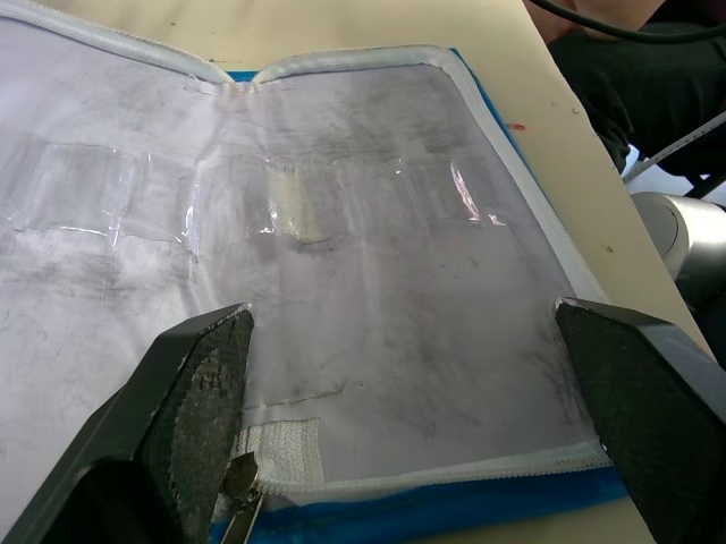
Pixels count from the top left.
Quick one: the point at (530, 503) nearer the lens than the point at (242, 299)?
Yes
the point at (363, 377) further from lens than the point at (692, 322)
No
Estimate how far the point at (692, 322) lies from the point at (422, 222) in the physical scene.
0.075 m
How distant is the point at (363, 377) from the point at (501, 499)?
0.034 m
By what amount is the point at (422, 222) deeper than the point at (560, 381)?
0.027 m
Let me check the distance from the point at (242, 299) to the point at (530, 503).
0.073 m
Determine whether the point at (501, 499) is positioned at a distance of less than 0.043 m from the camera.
No
